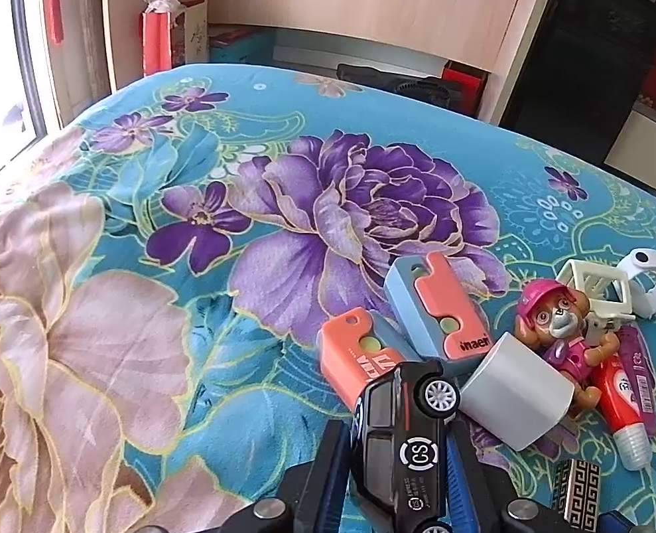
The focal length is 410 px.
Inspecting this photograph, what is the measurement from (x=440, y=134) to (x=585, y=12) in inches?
37.55

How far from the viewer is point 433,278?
0.698 feet

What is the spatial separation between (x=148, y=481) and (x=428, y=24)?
1.431m

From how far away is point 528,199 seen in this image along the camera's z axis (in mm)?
302

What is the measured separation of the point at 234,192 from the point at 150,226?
2.40 inches

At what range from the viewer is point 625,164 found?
1079mm

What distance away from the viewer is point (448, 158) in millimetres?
331

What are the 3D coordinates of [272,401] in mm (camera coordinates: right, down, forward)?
(-26, 60, 176)

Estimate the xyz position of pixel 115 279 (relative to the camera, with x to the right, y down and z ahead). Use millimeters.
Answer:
(-124, 3, 214)

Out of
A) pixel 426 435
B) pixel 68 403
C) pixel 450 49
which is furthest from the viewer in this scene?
pixel 450 49

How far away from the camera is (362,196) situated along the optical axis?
0.934ft

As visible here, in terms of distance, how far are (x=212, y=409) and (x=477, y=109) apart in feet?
4.573

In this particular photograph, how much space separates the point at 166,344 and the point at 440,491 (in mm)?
150

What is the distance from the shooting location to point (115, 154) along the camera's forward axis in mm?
297

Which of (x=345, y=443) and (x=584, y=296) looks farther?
(x=584, y=296)

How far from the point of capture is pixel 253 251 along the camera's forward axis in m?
0.239

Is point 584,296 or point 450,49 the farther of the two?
point 450,49

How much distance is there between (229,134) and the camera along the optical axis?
327 mm

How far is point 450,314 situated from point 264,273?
105 millimetres

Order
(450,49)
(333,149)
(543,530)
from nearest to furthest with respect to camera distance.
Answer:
(543,530) → (333,149) → (450,49)

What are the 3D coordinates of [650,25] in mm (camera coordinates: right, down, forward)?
(842, -736, 725)

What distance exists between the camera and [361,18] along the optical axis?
1.239m

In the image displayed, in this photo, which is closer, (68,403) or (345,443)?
(345,443)
